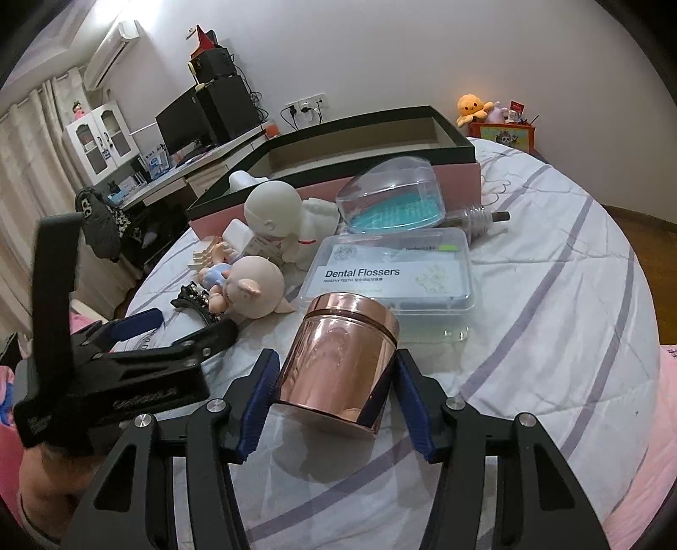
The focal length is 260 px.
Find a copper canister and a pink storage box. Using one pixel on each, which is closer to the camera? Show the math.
Copper canister: pixel (338, 355), depth ~ 9.3 cm
Pink storage box: pixel (338, 177), depth ~ 18.7 cm
Depths: 9.3 < 18.7
Closer: copper canister
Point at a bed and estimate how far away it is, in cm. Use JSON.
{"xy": [550, 262], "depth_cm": 12.7}
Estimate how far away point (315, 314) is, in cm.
10.7
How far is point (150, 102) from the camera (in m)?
1.28
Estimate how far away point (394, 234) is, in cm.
14.8
